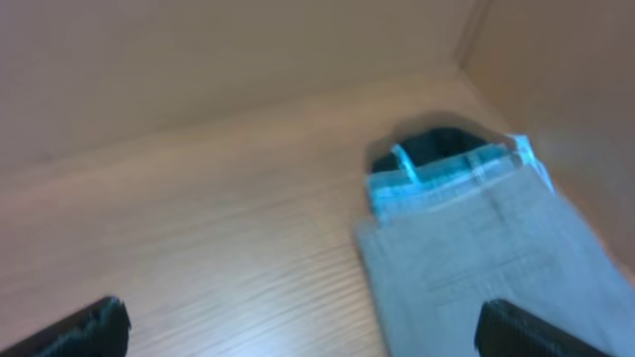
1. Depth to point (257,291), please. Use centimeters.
43.4
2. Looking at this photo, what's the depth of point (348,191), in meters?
0.514
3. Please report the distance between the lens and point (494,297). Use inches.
15.7
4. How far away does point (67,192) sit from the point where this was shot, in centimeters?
48.2
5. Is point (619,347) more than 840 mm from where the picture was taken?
No
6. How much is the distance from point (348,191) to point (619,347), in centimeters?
32.1
